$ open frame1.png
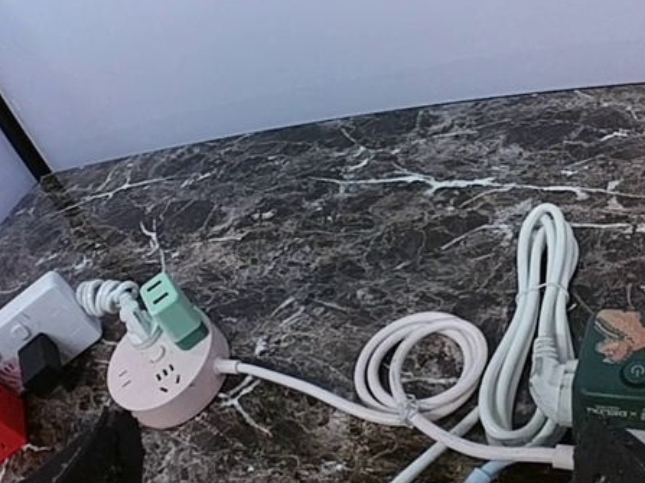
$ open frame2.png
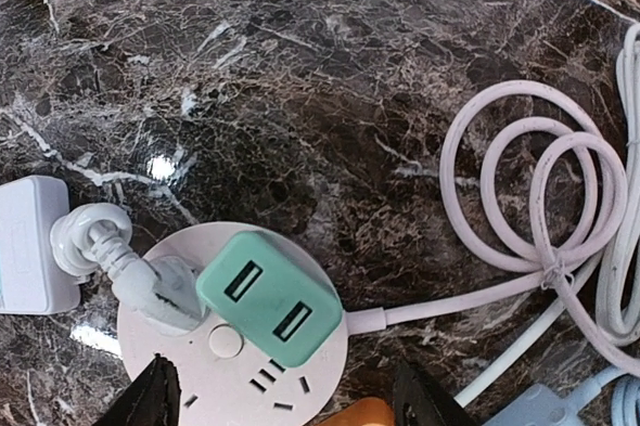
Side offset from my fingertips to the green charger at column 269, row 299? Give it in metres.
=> Left by 0.007 metres.
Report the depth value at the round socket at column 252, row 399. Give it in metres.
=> Roughly 0.139 metres.
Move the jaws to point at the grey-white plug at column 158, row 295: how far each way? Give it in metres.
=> Left by 0.049 metres, up by 0.001 metres.
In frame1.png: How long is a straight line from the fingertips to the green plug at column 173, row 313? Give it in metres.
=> Roughly 0.264 metres.
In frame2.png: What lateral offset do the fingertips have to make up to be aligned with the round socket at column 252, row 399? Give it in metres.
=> Left by 0.018 metres.
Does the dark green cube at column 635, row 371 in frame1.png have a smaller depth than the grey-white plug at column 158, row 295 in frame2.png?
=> No.
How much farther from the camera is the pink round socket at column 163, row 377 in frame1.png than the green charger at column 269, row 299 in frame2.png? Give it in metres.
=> 0.223 metres.
